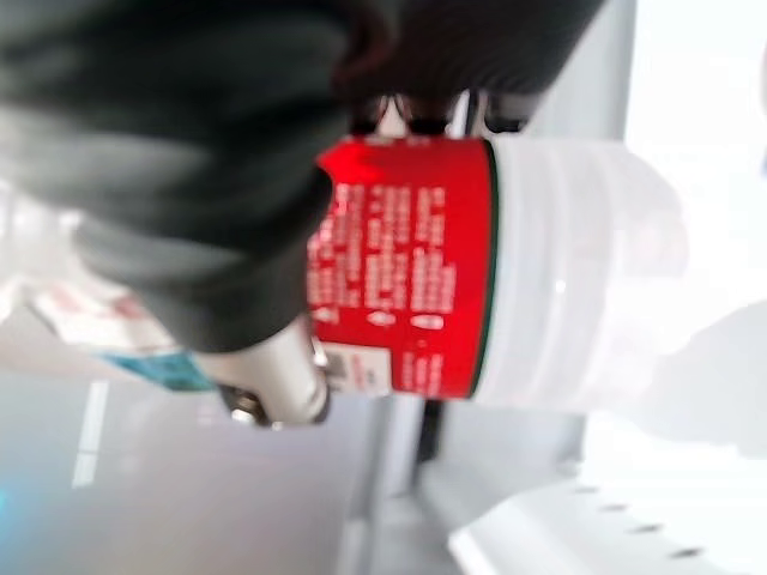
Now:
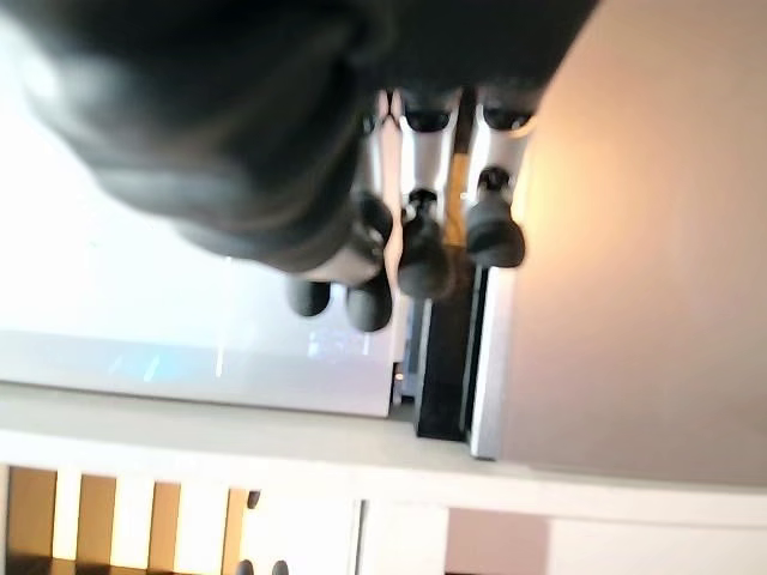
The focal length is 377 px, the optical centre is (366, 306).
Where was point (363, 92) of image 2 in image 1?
on the gripper
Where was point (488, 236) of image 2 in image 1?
moved
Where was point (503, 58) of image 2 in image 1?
on the gripper
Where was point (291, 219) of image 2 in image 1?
on the gripper
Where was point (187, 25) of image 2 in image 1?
on the gripper
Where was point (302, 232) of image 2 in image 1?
on the gripper
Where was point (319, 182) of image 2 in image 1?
on the gripper
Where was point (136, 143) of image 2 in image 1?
moved
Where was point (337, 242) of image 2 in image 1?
on the gripper
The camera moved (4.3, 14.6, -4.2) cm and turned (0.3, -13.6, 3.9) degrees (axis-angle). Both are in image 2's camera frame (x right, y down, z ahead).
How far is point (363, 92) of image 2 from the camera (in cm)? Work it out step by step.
Same point in image 1: it moves with the camera, so can't triangulate
Depth ≈ 6.1 cm
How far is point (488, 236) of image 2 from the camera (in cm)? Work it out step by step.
Same point in image 1: it moved, so can't triangulate
Depth ≈ 13.0 cm
